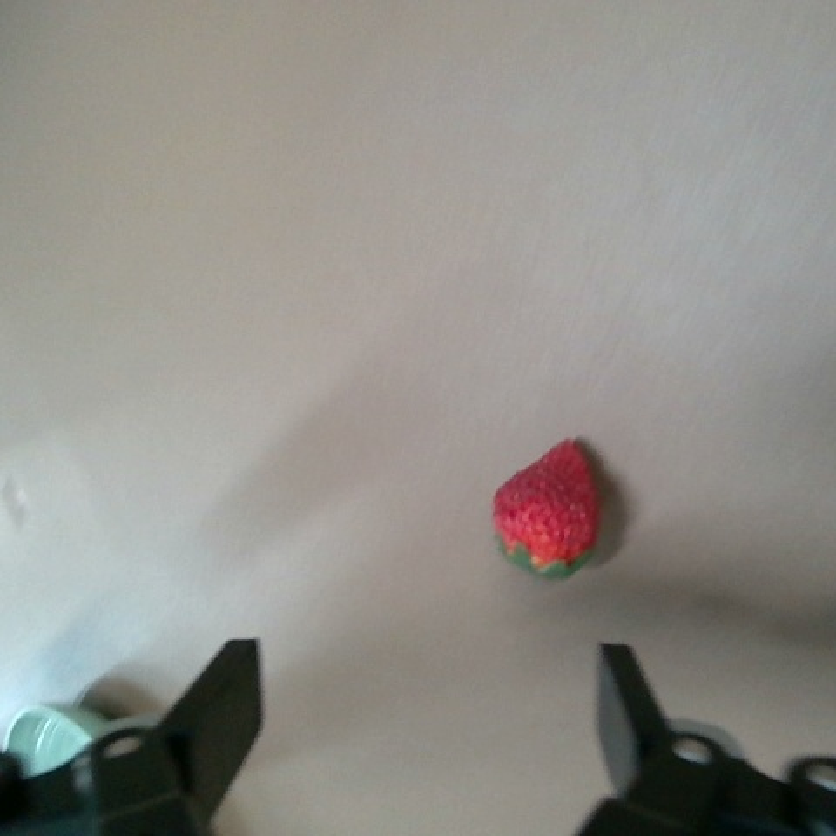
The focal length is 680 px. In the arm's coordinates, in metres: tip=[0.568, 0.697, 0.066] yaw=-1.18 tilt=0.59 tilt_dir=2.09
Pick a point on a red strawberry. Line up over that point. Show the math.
Red strawberry: at (546, 509)
Where the gripper would land: (558, 570)
Error right in the image ≈ 0.008 m
Error up in the image ≈ 0.029 m
Image right, in the arm's axes = (cos(yaw), sin(yaw)) = (cos(-1.18), sin(-1.18)) = (0.381, -0.925)
Image up, in the arm's axes = (-sin(yaw), cos(yaw)) = (0.925, 0.381)
Move = error right × image right + error up × image up = 0.008 × (0.381, -0.925) + 0.029 × (0.925, 0.381) = (0.030, 0.004) m
Target = tip + move = (0.568, 0.697) + (0.030, 0.004) = (0.598, 0.701) m
Distance to move = √(0.030² + 0.004²) = 0.030 m
Lined up before moving (within 0.02 m)? 0.030 ≥ 0.02, so no
